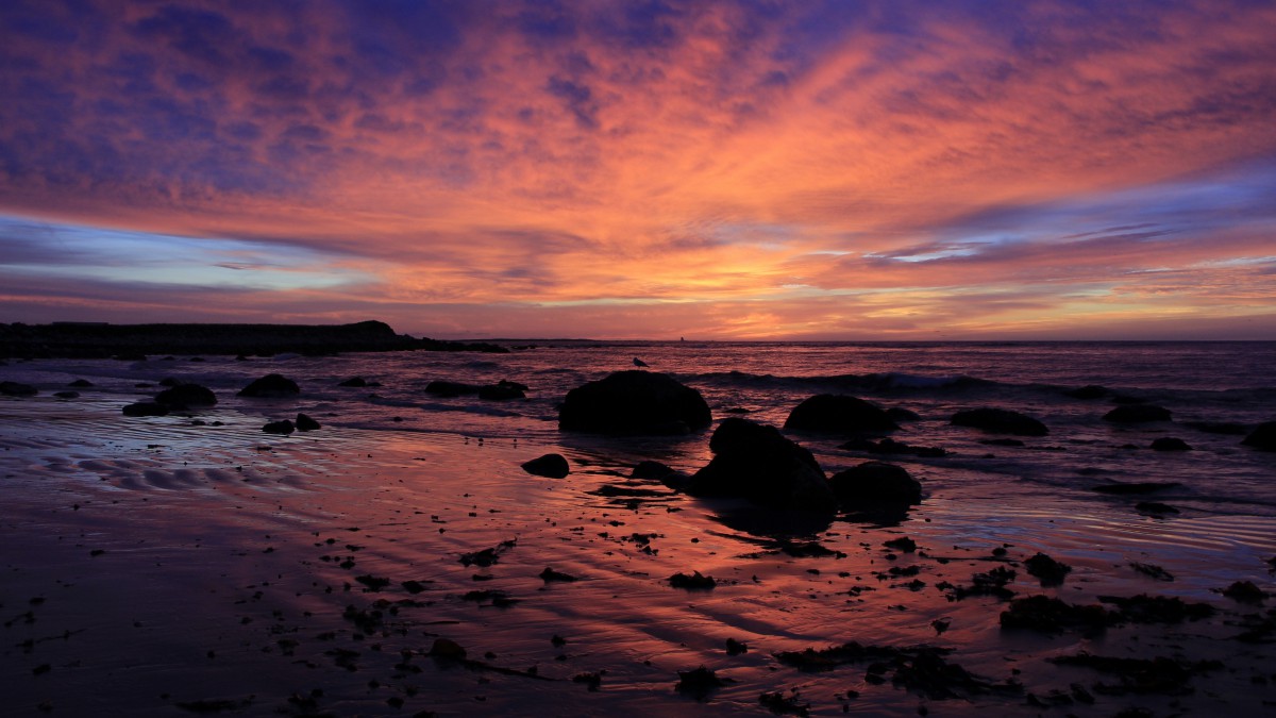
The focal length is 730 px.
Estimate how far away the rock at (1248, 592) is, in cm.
621.1
